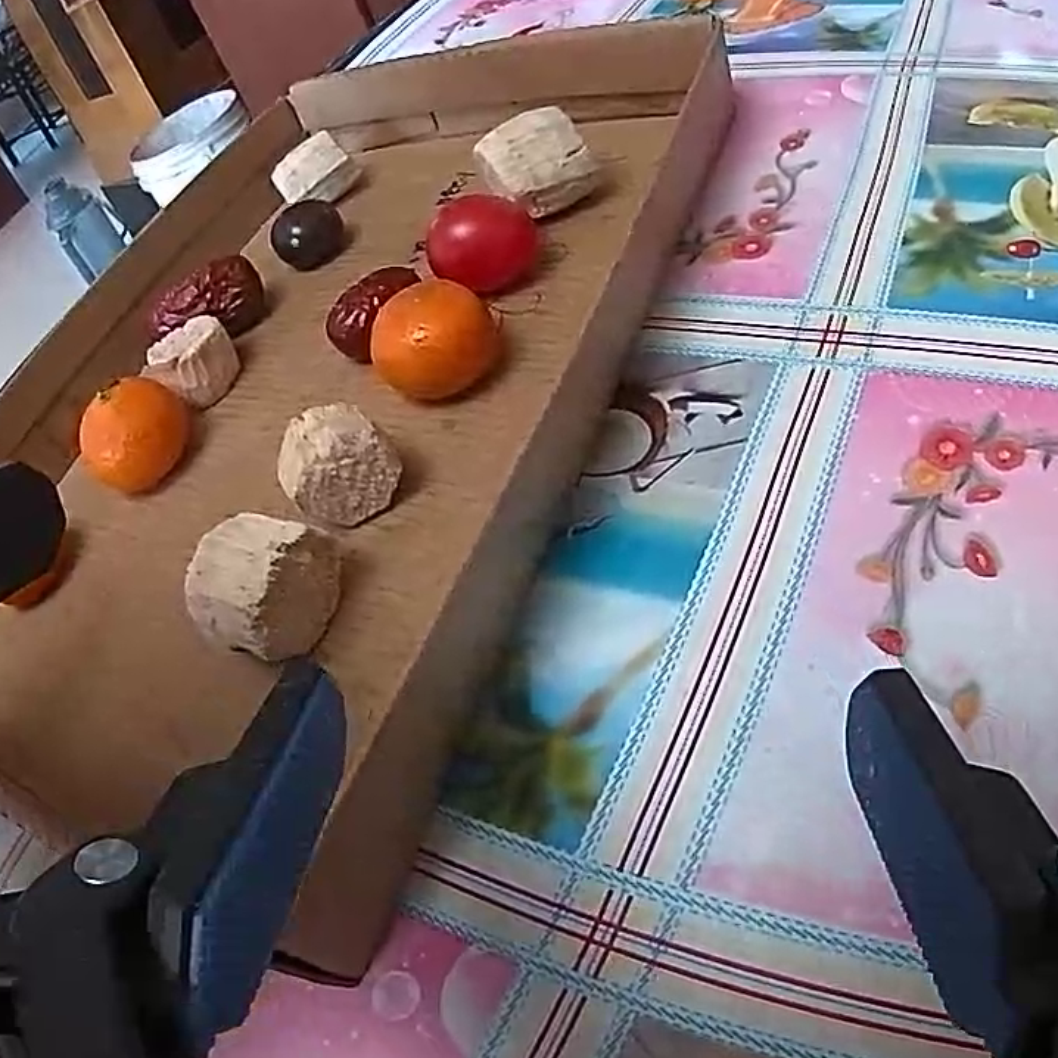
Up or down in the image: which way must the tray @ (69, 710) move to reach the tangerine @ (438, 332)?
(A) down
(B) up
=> B
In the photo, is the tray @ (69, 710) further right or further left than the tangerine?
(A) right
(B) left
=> B
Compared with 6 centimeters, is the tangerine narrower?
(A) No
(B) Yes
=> B
